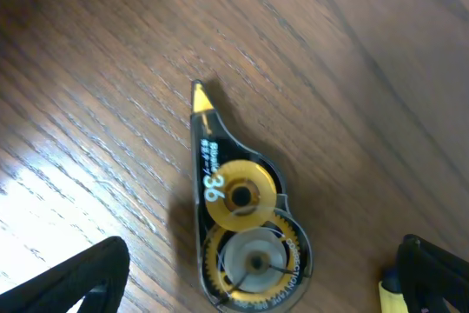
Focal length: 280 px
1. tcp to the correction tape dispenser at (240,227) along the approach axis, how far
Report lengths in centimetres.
2.0 centimetres from the fingertips.
